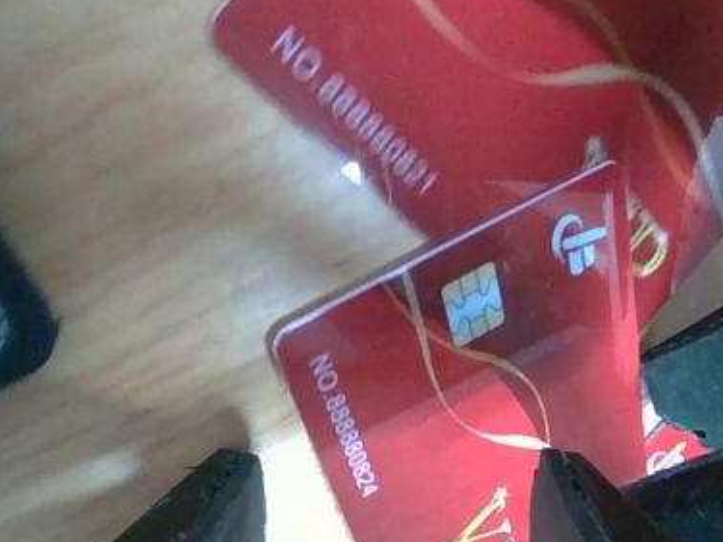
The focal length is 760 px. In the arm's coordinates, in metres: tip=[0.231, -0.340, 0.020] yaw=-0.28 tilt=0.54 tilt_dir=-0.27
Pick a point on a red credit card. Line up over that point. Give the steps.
Red credit card: at (486, 353)
Spot straight below the gripper: (362, 445)
Error right in the image ≈ 0.019 m
Error up in the image ≈ 0.010 m
Image right, in the arm's axes = (cos(yaw), sin(yaw)) = (cos(-0.28), sin(-0.28)) = (0.961, -0.276)
Image up, in the arm's axes = (-sin(yaw), cos(yaw)) = (0.276, 0.961)
Move = error right · image right + error up · image up = 0.019 · (0.961, -0.276) + 0.010 · (0.276, 0.961) = (0.021, 0.004) m
Goal = tip + move = (0.231, -0.340) + (0.021, 0.004) = (0.252, -0.336) m
Length of the move = √(0.021² + 0.004²) = 0.021 m
Lined up already (within 0.02 m)? 0.021 ≥ 0.02, so no
